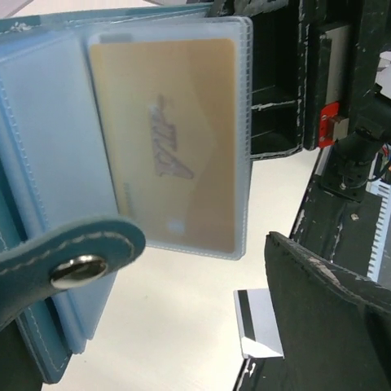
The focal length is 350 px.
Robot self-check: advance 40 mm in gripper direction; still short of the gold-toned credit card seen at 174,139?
No.
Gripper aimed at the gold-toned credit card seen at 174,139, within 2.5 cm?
No.
